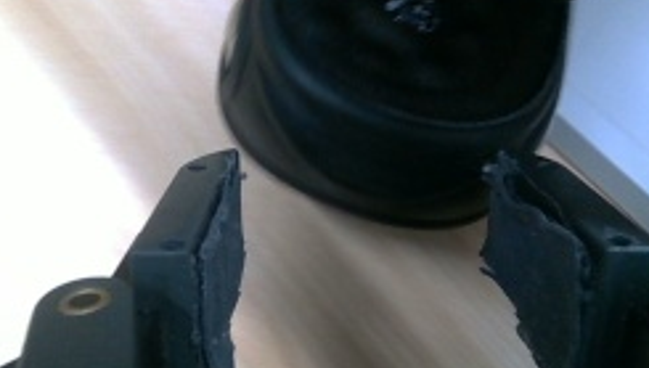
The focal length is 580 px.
Q: Depth estimate for pixel (189, 78), please. In metres, please.
A: 0.153 m
Q: Please tell me the depth of pixel (401, 80) as seen from the camera. In metres, please.
A: 0.113 m
Q: Tell me if pixel (117, 303) is farther away than pixel (589, 91). (Y/N)
A: N
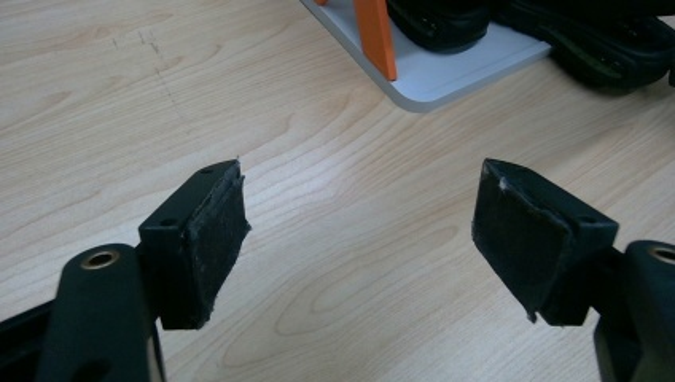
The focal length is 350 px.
Q: Depth estimate for pixel (532, 80), please. In metres, please.
A: 0.299 m
Q: Please tell me the depth of pixel (508, 269) as seen from the camera. In metres, please.
A: 0.091 m
Q: Tell me if pixel (269, 190) is farther away than pixel (195, 51). (Y/N)
A: N
